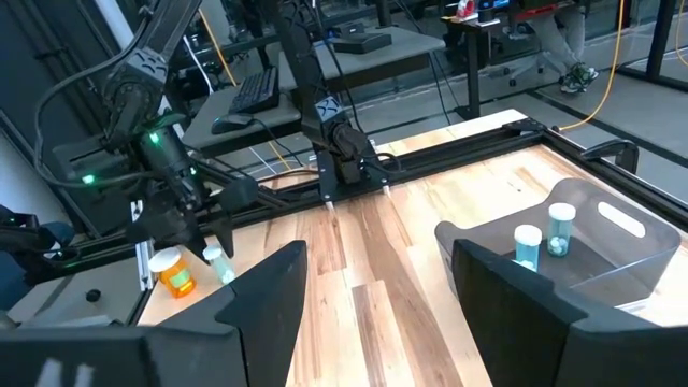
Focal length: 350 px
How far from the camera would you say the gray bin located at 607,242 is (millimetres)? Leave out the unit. 388
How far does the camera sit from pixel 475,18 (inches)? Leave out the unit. 86.0
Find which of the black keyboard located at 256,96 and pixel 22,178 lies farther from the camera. pixel 22,178
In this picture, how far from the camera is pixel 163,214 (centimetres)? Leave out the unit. 39.8
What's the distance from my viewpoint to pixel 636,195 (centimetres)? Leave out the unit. 46.9
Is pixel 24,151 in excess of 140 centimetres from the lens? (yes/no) yes
